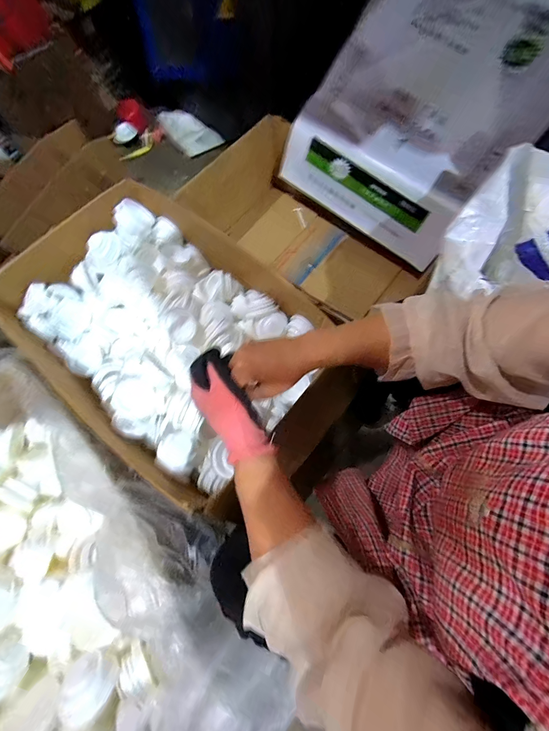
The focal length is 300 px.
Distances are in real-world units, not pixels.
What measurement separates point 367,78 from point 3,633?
1.565 metres

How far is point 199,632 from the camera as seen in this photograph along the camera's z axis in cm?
42.7

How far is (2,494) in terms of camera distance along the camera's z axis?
23.01 inches

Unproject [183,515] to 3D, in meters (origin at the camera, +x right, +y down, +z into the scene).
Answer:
(-0.143, 0.237, 0.477)

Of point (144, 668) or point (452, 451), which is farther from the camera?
point (144, 668)

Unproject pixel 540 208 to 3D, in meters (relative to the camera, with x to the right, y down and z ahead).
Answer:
(0.555, -0.329, 0.630)

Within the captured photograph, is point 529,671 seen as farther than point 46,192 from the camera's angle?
No

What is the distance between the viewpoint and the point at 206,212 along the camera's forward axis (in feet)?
3.853

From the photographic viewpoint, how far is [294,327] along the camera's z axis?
2.244 ft

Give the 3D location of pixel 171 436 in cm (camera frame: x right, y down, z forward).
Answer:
(-20.9, 14.4, 61.2)

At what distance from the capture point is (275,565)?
0.286m

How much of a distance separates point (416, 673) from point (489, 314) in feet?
1.060

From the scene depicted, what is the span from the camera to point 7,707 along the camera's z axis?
0.510m

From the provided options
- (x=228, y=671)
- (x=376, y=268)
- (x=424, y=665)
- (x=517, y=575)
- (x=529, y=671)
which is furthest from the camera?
(x=376, y=268)

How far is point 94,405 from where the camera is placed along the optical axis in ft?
2.099

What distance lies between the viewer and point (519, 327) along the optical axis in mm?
297

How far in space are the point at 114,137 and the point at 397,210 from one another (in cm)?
116.7

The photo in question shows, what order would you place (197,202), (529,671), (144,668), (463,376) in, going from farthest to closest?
(197,202)
(144,668)
(463,376)
(529,671)

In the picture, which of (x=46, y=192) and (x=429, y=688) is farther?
(x=46, y=192)

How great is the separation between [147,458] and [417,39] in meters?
1.396

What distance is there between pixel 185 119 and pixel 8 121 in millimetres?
608

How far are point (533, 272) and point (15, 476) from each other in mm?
1221

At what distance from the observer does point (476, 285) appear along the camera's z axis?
531 mm
